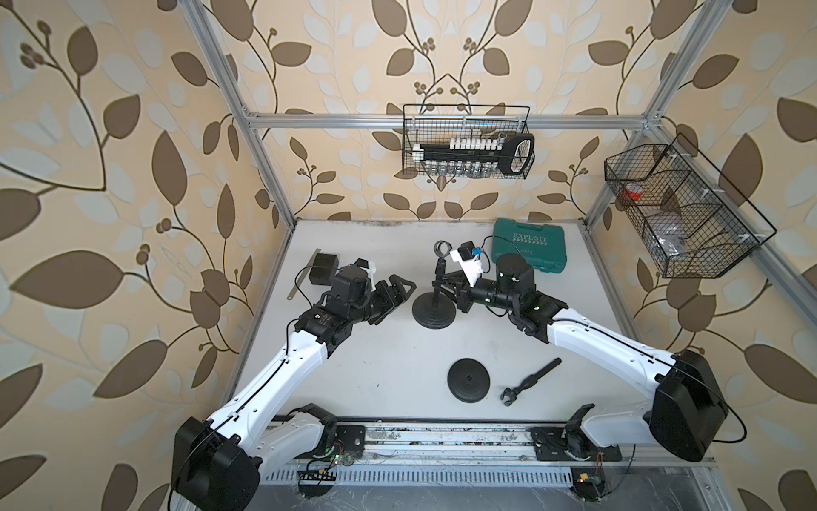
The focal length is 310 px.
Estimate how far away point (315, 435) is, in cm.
62.2
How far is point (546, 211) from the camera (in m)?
1.227
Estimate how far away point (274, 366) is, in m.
0.481
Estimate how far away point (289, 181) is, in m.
1.128
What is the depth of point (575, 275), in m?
1.080
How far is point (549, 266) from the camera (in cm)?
105.3
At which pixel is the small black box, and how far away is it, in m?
(323, 263), 1.061 m
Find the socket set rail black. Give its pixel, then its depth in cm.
(459, 156), 86.0 cm
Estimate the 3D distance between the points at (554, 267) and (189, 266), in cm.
103.8
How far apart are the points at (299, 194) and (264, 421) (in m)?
0.899
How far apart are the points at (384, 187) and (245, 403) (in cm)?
84.1
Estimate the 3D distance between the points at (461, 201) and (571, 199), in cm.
41.5
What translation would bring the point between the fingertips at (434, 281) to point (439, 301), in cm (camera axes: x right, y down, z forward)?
1.6, 5.4, 4.3
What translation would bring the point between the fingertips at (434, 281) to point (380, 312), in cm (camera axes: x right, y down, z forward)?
-12.0, 6.2, -6.2
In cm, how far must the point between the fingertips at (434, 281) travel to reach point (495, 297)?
15.4
